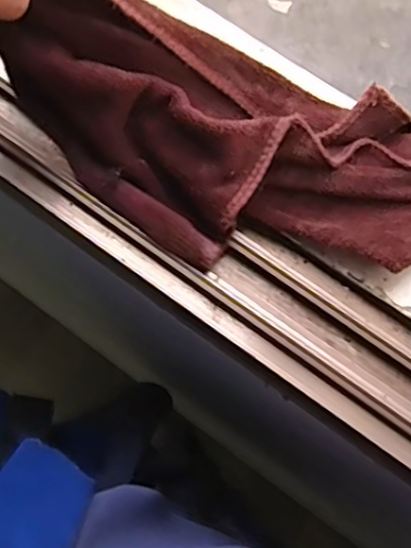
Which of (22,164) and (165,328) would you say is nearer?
(22,164)

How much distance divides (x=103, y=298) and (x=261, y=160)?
78.2cm

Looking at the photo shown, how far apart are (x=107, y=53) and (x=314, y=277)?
0.521ft

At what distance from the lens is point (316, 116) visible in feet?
1.187

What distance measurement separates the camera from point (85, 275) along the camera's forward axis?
109.4cm

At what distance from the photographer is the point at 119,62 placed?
31.3 cm

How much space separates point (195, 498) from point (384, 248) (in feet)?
0.858

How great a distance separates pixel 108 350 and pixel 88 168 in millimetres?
769

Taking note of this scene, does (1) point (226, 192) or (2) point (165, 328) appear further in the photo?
(2) point (165, 328)

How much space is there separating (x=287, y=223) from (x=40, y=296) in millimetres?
834

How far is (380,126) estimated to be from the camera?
0.356m

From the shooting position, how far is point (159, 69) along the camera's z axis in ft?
1.045

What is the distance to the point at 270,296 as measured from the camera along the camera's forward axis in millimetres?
351

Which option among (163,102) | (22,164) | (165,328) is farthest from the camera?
(165,328)

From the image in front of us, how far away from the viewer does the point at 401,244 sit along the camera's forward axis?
13.17 inches

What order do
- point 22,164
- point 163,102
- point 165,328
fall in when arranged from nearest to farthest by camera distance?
1. point 163,102
2. point 22,164
3. point 165,328

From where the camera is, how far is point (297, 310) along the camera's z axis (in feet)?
1.150

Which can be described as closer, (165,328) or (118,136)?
(118,136)

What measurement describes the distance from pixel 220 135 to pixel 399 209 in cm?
10.9

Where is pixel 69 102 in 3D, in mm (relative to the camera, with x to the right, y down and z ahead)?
(-66, -83, 316)

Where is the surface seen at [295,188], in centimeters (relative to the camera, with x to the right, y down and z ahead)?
(4.7, -4.5, 34.4)

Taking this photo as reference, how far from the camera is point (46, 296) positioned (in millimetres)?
1110

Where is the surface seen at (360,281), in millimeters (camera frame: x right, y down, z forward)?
(82, 4, 349)
